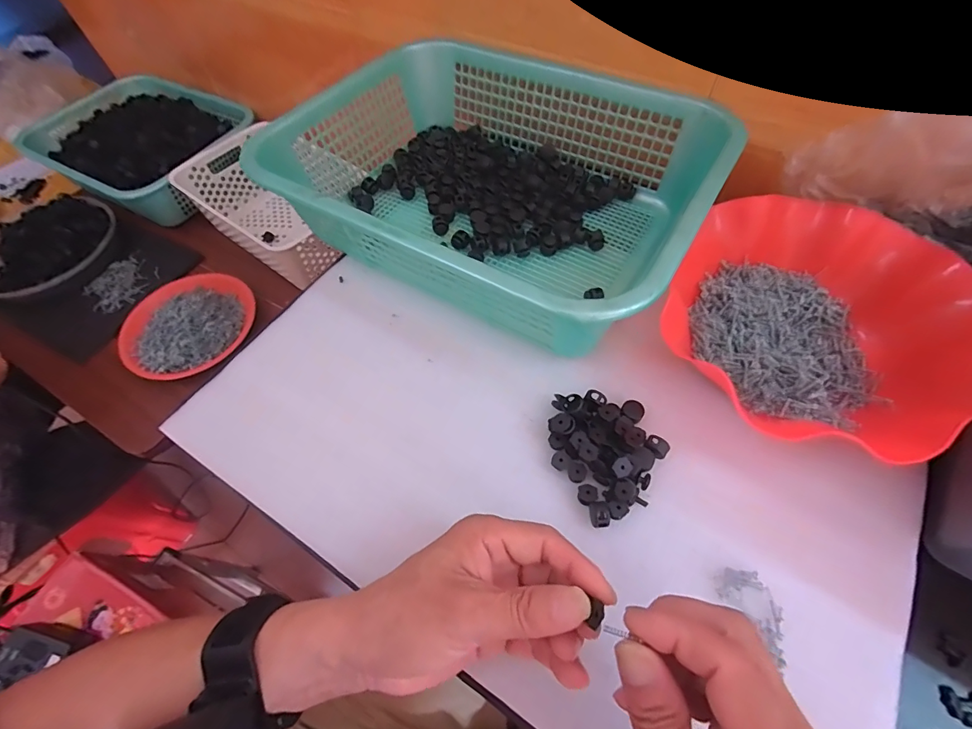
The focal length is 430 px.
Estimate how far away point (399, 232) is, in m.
0.377
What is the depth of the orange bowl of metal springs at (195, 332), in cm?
67.6
